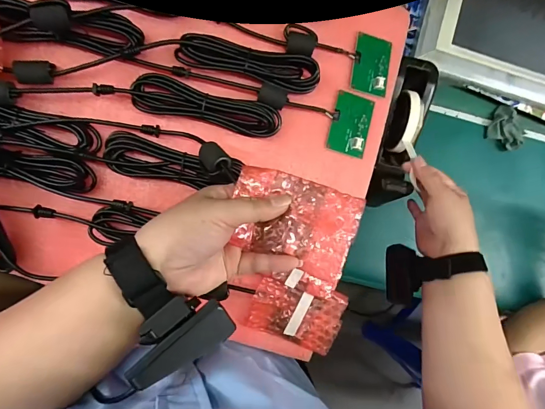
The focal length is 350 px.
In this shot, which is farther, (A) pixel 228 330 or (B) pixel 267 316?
(B) pixel 267 316

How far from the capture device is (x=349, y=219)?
0.903ft

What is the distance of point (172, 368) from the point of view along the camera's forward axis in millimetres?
223

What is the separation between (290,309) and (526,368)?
428 millimetres

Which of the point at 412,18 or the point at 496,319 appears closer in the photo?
the point at 496,319

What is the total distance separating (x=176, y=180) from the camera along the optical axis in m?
0.365

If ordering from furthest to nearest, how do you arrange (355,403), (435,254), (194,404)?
1. (355,403)
2. (435,254)
3. (194,404)

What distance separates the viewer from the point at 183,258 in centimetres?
24.4

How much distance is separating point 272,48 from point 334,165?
0.469 ft

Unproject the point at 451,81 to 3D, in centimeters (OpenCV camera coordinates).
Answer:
(28.8, -19.8, 57.0)

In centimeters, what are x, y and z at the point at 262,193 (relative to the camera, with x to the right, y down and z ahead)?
(-0.8, -0.9, 29.3)

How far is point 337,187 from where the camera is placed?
396mm

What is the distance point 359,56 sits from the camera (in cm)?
40.7

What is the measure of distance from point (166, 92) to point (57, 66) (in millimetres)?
107

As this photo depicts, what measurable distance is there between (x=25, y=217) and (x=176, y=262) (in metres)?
0.223

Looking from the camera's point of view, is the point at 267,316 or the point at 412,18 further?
the point at 412,18

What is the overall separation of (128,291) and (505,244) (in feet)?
1.990

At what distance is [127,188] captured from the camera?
369mm

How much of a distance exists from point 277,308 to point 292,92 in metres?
0.234

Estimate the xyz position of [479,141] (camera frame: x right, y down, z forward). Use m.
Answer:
(0.348, -0.106, 0.594)

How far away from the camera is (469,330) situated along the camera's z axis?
13.90 inches

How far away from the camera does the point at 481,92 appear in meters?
0.571

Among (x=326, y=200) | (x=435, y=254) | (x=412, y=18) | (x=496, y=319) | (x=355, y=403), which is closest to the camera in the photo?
(x=326, y=200)
